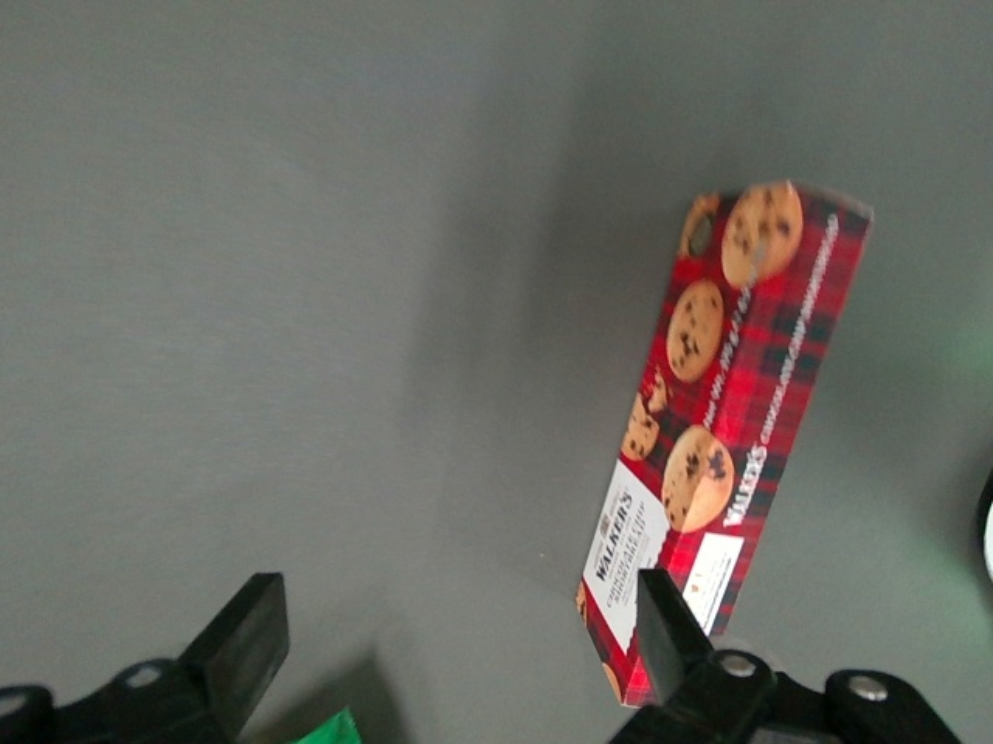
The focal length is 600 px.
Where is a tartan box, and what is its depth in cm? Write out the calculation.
Location: (730, 419)
Edge pixels: (627, 704), (790, 182)
Span in the image = √((790 - 627)² + (704 - 182)²) = 547 px
Real span ≈ 23.2 cm
Distance = focal length × real span / span in the image = 600 × 23.2 / 547 = 25.4 cm
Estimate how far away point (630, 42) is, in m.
0.283
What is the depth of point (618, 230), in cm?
30.3
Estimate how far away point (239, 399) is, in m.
0.293
